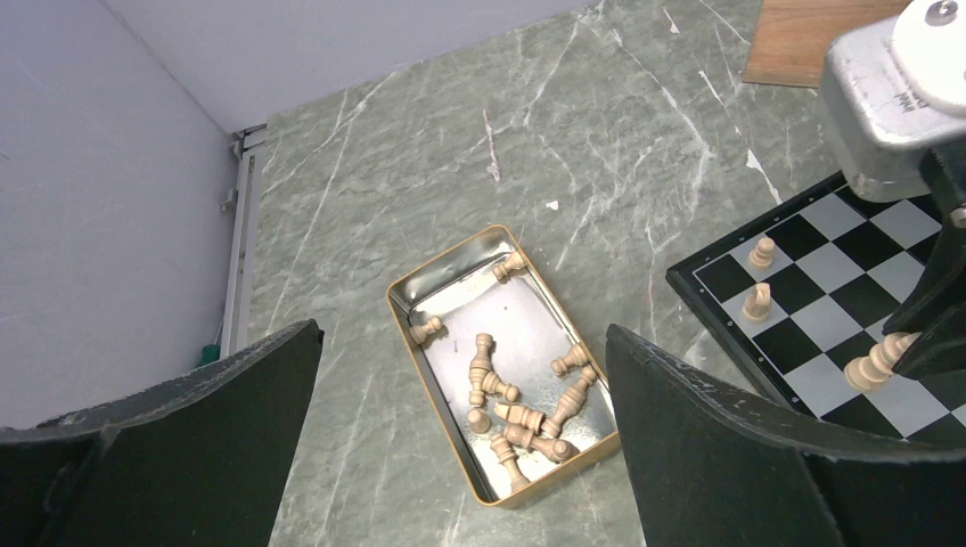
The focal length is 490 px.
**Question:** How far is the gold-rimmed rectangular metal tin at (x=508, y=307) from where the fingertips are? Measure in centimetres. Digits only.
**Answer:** 27.7

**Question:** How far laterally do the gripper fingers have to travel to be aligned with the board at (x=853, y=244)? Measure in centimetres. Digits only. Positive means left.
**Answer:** -27.8

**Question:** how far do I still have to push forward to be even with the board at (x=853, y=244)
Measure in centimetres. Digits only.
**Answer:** 16.6

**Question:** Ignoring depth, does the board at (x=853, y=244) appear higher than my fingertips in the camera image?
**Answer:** yes

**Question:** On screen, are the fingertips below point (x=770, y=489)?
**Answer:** no

